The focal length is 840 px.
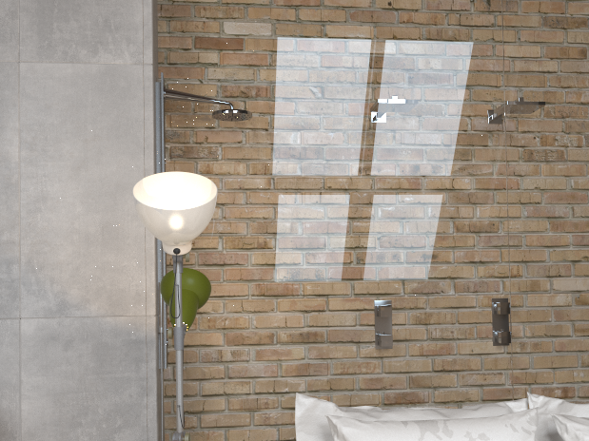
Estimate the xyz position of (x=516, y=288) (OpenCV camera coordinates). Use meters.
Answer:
(0.88, 0.27, 3.29)

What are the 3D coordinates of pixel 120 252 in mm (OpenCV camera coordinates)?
(-771, 143, 3773)

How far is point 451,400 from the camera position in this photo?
127 inches

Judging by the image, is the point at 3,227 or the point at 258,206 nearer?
the point at 258,206

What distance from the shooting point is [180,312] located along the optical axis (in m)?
2.79

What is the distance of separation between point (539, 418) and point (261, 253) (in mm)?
1192

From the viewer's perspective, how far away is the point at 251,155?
3.24m

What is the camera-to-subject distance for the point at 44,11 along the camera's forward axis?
3844mm

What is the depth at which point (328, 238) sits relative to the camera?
3.23 meters

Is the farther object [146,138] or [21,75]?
[21,75]

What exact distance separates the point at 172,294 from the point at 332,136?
973 millimetres

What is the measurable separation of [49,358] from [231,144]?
130 cm

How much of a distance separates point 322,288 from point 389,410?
1.78 ft

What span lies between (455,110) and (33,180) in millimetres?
1846

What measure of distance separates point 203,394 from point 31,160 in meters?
1.38

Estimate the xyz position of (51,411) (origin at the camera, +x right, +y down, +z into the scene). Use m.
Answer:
(-1.05, 0.83, 3.67)

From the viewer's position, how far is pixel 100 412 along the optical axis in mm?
3695

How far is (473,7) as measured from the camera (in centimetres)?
339

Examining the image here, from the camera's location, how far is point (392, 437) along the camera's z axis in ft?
8.70

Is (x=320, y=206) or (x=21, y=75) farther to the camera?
(x=21, y=75)

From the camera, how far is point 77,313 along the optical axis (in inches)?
147
